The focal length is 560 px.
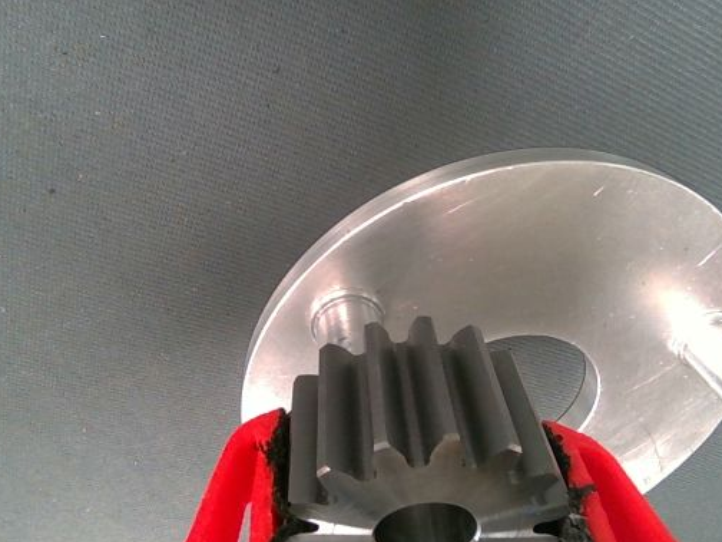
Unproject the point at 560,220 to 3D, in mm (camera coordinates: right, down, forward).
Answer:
(42, -11, 117)

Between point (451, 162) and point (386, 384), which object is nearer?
point (386, 384)

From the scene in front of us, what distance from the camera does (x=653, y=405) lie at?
149 millimetres

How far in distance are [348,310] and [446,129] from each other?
1.62 inches

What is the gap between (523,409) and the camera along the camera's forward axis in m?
0.08

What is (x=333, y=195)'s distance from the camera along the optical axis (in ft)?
0.38

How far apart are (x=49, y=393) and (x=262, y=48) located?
96 millimetres

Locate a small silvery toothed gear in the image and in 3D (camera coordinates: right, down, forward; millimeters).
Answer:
(414,446), at (7, 23, 73)

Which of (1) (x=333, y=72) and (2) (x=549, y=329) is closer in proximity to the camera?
(1) (x=333, y=72)

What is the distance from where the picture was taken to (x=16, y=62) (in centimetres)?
9.5

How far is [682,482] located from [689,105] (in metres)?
0.13

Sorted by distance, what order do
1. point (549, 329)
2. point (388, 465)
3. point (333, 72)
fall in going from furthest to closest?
point (549, 329) → point (333, 72) → point (388, 465)

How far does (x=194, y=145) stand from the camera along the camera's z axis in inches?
4.18

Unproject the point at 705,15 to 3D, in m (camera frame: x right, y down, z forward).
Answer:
(0.065, -0.048, 0.107)

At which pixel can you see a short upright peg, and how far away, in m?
(347,313), 0.116 m

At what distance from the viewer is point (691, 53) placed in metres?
0.11

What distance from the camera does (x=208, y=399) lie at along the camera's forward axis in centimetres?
13.9

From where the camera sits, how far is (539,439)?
7.6cm

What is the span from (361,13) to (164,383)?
9.4 centimetres
